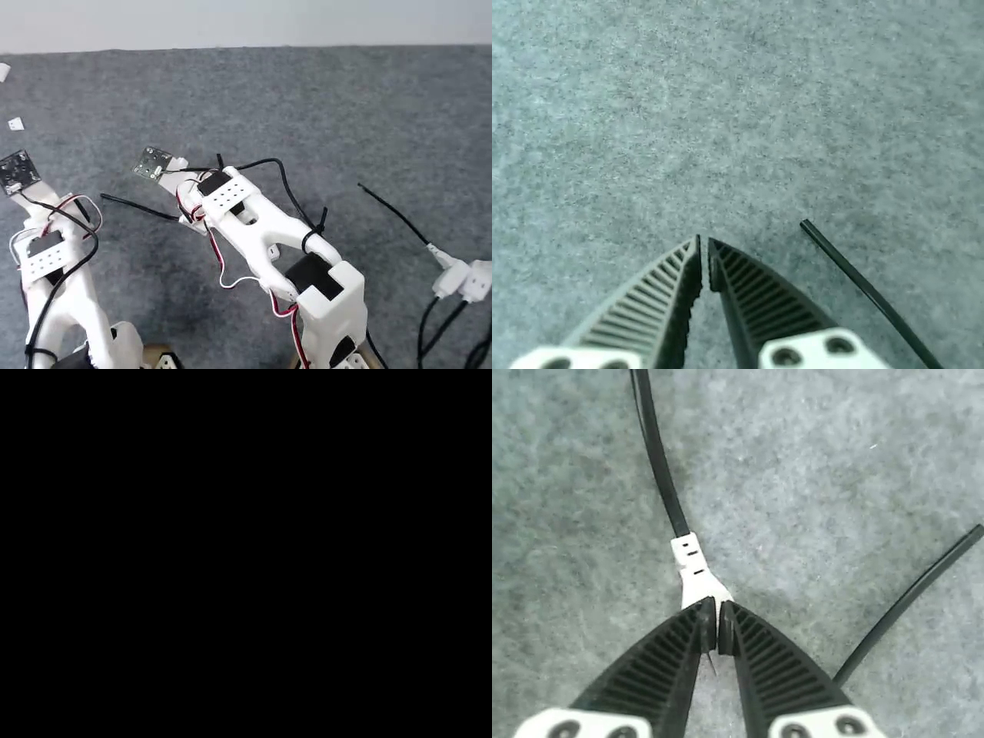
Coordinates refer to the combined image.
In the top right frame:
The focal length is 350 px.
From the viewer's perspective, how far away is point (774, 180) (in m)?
0.19

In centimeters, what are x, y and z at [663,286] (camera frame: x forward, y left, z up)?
(9.4, 2.0, -2.8)

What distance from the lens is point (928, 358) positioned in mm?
169

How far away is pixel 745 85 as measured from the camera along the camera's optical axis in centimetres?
21.3

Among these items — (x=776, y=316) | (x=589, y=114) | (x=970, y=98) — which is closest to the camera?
(x=776, y=316)

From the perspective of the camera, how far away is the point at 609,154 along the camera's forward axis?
191mm

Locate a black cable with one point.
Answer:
[853, 272]

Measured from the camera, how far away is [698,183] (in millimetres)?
189

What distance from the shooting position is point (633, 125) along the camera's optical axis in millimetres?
198

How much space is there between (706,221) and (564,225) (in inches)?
2.83

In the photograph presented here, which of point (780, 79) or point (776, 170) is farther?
point (780, 79)

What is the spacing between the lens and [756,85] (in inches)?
8.41

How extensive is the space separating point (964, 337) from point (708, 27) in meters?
0.23

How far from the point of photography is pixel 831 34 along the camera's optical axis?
0.23m

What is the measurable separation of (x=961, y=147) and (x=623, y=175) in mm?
199

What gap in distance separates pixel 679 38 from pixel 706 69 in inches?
1.12

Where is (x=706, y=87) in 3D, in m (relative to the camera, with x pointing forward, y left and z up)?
(0.210, 0.018, 0.059)

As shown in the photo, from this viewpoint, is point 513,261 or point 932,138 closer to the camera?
point 513,261
